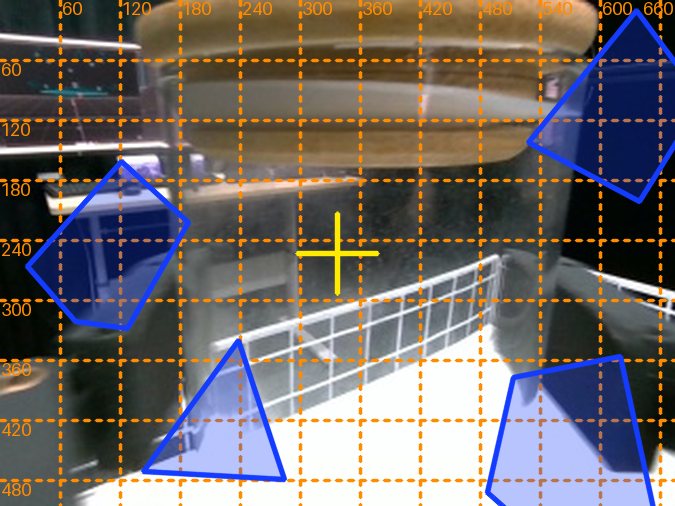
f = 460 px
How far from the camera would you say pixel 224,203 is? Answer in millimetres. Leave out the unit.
61
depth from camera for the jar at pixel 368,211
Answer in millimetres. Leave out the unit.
58
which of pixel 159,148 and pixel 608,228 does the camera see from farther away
pixel 159,148
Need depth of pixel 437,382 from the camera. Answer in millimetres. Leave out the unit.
66
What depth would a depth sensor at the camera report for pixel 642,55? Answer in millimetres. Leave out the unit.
985
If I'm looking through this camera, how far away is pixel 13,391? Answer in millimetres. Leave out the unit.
61
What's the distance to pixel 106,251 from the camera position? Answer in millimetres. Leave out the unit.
1676
